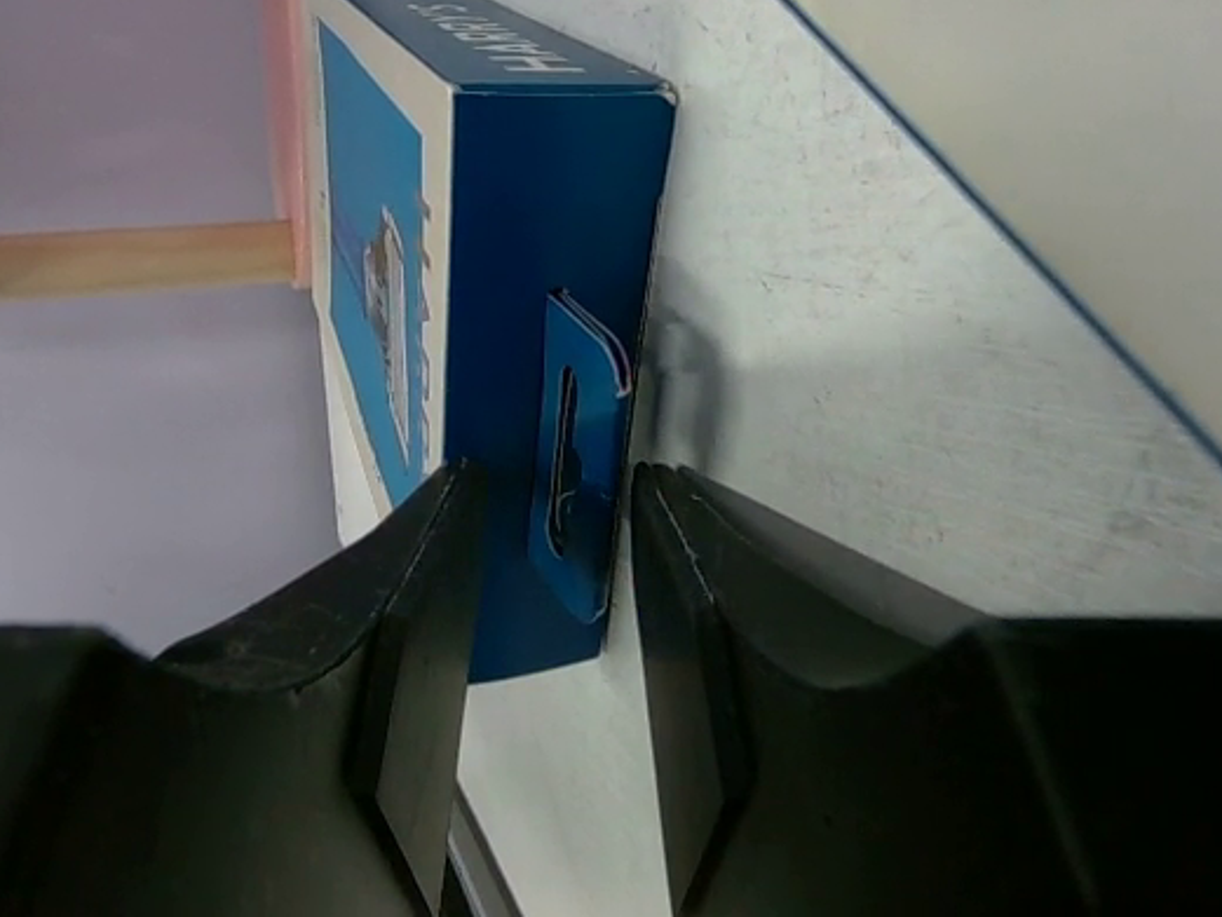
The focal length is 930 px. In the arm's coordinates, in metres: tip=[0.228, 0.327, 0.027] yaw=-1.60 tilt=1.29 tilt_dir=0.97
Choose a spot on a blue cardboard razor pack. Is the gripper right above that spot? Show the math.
Blue cardboard razor pack: at (486, 153)
Where the gripper would land: (540, 467)
Offset right in the picture ≈ 0.004 m
Offset up in the picture ≈ 0.050 m
Picture right, in the arm's axes = (cos(yaw), sin(yaw)) = (cos(-1.60), sin(-1.60)) = (-0.029, -1.000)
Picture up, in the arm's axes = (-sin(yaw), cos(yaw)) = (1.000, -0.029)
Move = offset right * picture right + offset up * picture up = 0.004 * (-0.029, -1.000) + 0.050 * (1.000, -0.029) = (0.050, -0.005) m
Goal = tip + move = (0.228, 0.327) + (0.050, -0.005) = (0.278, 0.322) m
Length of the move = sqrt(0.050^2 + (-0.005)^2) = 0.050 m
Lined up (within 0.02 m)? 0.050 >= 0.02, so no
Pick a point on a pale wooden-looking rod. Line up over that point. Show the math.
Pale wooden-looking rod: at (90, 261)
Where the gripper would land: (540, 467)
Offset right in the picture ≈ -0.324 m
Offset up in the picture ≈ -0.028 m (measured parallel to the ground, though from here the point appears above the landing spot)
Picture right, in the arm's axes = (cos(yaw), sin(yaw)) = (cos(-1.60), sin(-1.60)) = (-0.029, -1.000)
Picture up, in the arm's axes = (-sin(yaw), cos(yaw)) = (1.000, -0.029)
Move = offset right * picture right + offset up * picture up = -0.324 * (-0.029, -1.000) + (-0.028) * (1.000, -0.029) = (-0.019, 0.325) m
Goal = tip + move = (0.228, 0.327) + (-0.019, 0.325) = (0.209, 0.652) m
Length of the move = sqrt((-0.019)^2 + 0.325^2) = 0.326 m
Already lined up (within 0.02 m)? 0.326 >= 0.02, so no
